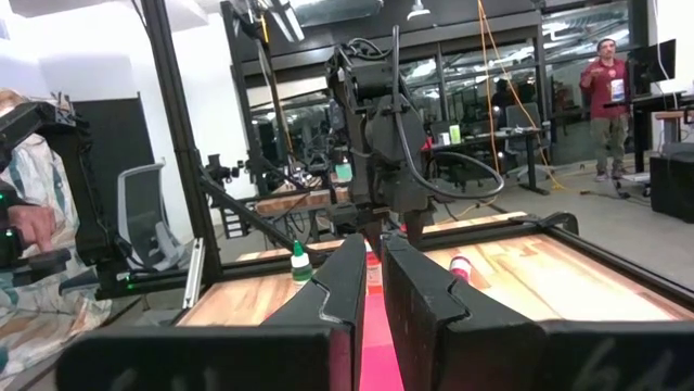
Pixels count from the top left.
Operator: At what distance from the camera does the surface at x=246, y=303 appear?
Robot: About 65.8 centimeters.
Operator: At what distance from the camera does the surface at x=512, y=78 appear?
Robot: About 477.3 centimeters.
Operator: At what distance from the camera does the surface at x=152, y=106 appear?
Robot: About 337.3 centimeters.
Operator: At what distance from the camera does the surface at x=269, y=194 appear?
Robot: About 201.7 centimeters.
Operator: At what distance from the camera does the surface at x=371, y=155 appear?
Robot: About 48.1 centimeters.
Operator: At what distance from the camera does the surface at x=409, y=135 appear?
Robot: About 40.7 centimeters.
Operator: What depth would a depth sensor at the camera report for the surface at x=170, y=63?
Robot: About 71.3 centimeters.
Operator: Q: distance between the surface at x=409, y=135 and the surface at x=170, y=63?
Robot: Estimated: 56.2 centimeters.
